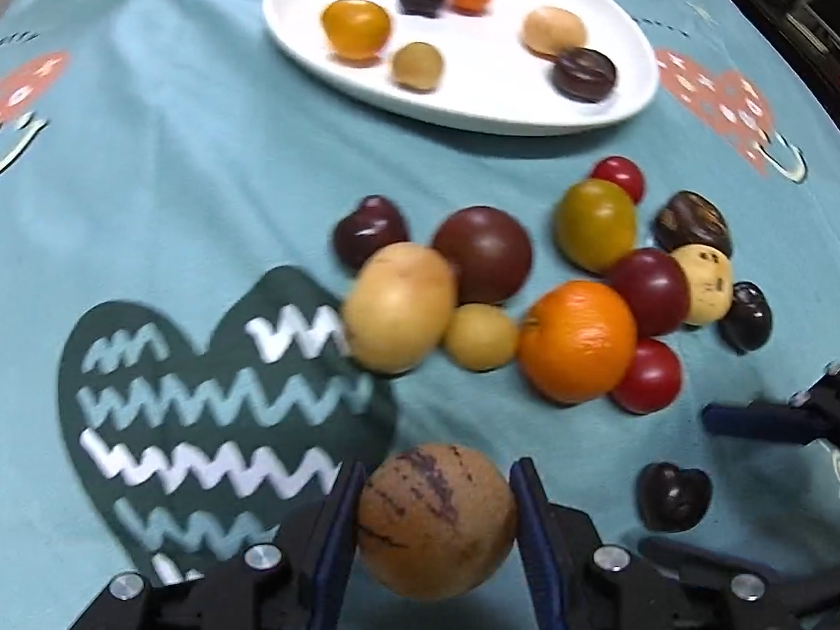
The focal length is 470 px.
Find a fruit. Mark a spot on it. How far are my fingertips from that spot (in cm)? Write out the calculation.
Where the fingertips would meet: pixel (433, 472), depth ≈ 13.1 cm
Fruit: pixel (577, 336), depth ≈ 15.4 cm
Ahead = object depth - fingertip depth = 15.4 - 13.1 = 2.3 cm
Right of the fingertips ≈ 4.9 cm
Down from the fingertips ≈ -3.9 cm
Distance = √(ahead² + right² + down²) = √(2.3² + 4.9² + (-3.9)²) = 6.7 cm
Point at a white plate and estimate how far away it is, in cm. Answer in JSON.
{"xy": [496, 89], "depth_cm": 23.8}
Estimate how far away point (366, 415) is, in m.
0.167
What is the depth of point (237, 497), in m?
0.148
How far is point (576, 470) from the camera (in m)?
0.174
